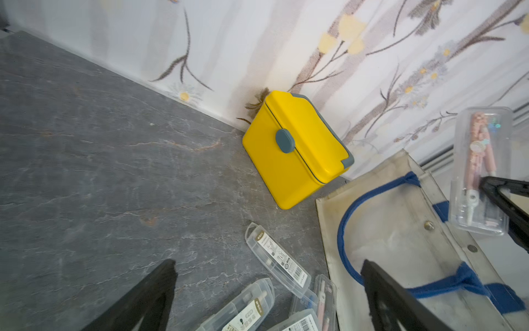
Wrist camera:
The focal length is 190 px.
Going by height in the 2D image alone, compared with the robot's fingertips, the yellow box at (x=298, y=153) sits higher.
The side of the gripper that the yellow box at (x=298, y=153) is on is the right.
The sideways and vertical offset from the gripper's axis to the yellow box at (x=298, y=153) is 6 centimetres to the right and 5 centimetres down.
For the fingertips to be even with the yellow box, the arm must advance 26 centimetres.
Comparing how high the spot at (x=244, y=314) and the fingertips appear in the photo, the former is lower.
